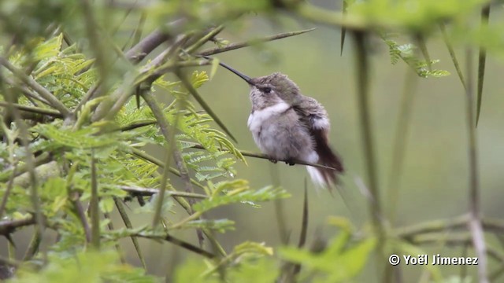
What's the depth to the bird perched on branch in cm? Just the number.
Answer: 52.4
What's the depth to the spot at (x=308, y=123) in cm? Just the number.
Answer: 52.2
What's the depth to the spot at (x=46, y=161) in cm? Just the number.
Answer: 27.8
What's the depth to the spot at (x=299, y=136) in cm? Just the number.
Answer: 51.9
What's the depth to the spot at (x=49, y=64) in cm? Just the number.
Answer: 30.9
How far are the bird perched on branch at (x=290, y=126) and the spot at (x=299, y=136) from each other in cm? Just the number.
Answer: 0.8
